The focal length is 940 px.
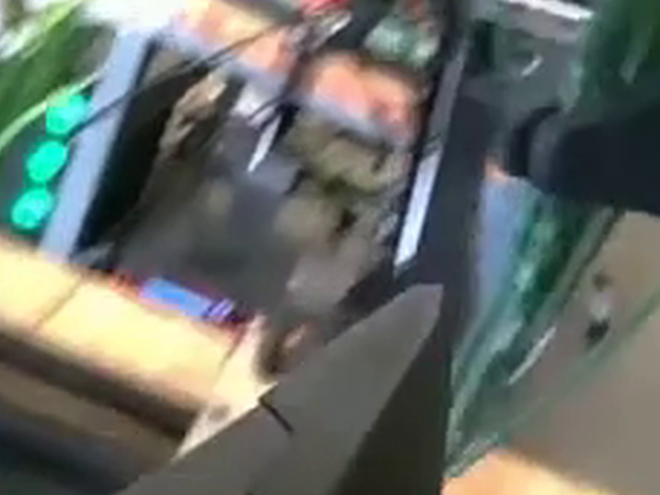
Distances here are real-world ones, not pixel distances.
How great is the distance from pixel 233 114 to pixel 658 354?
64.07 inches

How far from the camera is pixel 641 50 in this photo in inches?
6.85

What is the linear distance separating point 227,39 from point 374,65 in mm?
245

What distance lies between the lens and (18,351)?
0.63 meters

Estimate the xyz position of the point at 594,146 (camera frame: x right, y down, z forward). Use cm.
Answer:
(4.9, -1.9, 16.9)

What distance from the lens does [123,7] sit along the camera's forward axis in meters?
0.38

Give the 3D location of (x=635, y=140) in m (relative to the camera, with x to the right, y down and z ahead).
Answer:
(0.058, -0.020, 0.171)

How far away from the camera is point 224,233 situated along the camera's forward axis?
2376mm

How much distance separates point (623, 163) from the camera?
0.17 meters

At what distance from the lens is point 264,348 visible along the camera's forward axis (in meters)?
0.70

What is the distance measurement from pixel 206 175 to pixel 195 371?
1.95m

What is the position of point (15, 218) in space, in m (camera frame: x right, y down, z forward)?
(-0.594, -0.062, 1.974)

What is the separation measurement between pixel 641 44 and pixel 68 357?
1.729 ft

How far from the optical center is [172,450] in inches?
23.68

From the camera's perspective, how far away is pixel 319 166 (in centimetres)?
267.5

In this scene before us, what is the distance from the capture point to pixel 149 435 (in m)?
0.61
